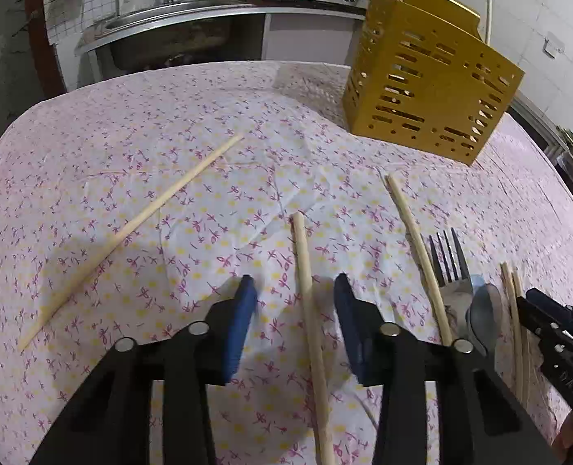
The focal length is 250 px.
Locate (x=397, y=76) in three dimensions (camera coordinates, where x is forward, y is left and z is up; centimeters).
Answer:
(15.8, -8.8, 12.3)

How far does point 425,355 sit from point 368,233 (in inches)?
3.66

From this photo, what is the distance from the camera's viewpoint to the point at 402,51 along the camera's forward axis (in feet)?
0.457

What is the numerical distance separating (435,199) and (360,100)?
0.104m

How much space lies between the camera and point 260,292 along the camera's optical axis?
0.408ft

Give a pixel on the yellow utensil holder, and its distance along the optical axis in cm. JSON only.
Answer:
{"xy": [429, 82], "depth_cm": 15.6}

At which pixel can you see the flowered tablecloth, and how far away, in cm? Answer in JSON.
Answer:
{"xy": [138, 131], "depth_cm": 17.6}

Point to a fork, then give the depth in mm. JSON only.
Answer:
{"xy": [449, 262], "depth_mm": 145}

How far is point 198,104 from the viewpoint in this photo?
20.3 centimetres

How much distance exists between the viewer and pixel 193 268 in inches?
4.94

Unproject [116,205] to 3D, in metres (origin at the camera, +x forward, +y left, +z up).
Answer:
(0.138, 0.111, 0.016)

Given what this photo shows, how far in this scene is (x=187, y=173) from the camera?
0.515ft

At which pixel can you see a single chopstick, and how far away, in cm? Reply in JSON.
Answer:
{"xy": [308, 307], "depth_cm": 12.3}

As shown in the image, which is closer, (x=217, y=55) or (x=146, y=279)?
(x=146, y=279)

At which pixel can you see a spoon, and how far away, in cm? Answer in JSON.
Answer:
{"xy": [484, 311], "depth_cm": 11.9}

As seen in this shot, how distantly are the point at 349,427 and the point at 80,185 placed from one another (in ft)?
0.753

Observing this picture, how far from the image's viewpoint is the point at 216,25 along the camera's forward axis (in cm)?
60.6

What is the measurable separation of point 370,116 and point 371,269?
0.135 m

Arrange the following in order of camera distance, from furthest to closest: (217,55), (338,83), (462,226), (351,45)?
(351,45)
(217,55)
(338,83)
(462,226)

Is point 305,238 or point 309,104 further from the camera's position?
point 309,104

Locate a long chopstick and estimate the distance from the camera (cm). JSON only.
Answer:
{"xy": [131, 224], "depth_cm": 13.1}

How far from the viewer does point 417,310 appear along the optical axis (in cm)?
12.7

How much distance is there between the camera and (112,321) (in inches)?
4.03
